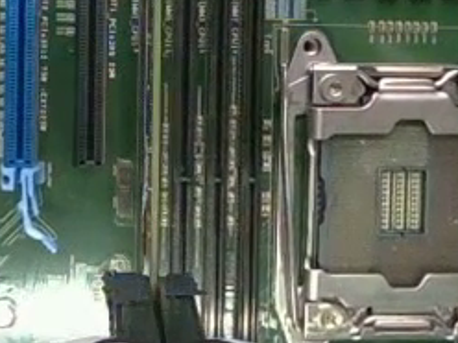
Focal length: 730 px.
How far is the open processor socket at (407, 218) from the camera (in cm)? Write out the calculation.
True size ≈ 8.3 cm
Endpoints: (407, 335), (409, 64)
Size in the image = sqrt((409 - 407)^2 + (335 - 64)^2) = 271 px
Depth = focal length * true size / size in the image = 730 * 8.3 / 271 = 22.4 cm
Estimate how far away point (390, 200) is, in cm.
22.1
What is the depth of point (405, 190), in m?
0.221
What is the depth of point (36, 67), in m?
0.217
